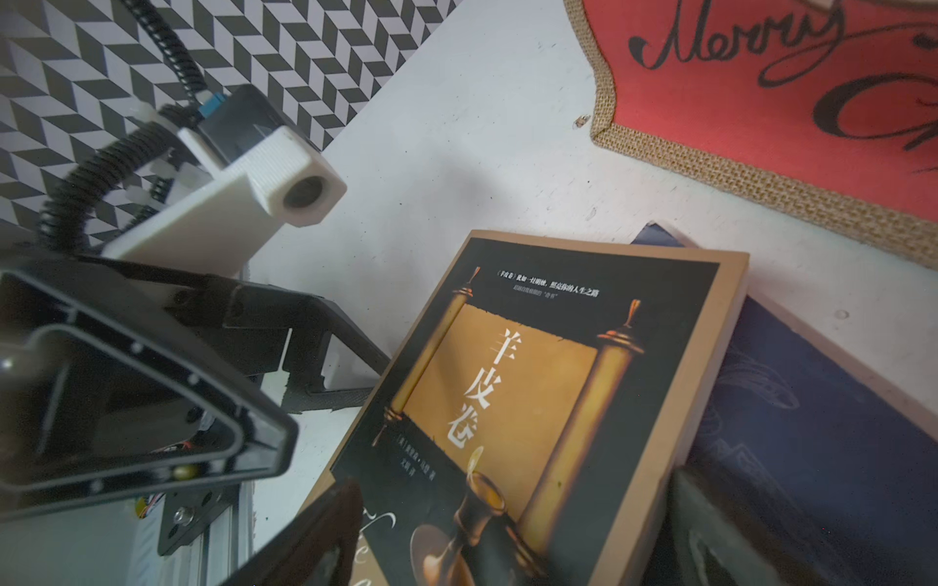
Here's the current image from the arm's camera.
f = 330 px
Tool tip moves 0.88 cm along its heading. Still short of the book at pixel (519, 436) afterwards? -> Yes
